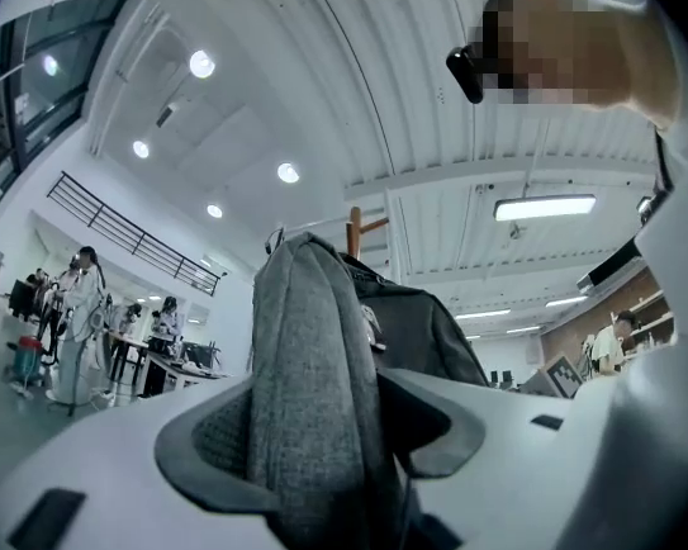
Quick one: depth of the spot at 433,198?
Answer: The spot at 433,198 lies at roughly 5.7 ft from the camera.
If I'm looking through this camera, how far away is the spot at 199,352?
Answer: The image puts the spot at 199,352 at a depth of 11.5 ft.
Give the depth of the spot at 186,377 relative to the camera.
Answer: Along the camera's viewing axis, the spot at 186,377 is 3.6 ft out.
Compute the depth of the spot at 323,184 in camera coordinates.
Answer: The distance between the lens and the spot at 323,184 is 5.7 ft.
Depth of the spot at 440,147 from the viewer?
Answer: The estimated depth of the spot at 440,147 from the camera is 4.3 ft.
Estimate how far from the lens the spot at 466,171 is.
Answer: The depth of the spot at 466,171 is 4.4 ft.
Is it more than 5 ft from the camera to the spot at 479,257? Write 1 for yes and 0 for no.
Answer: 1
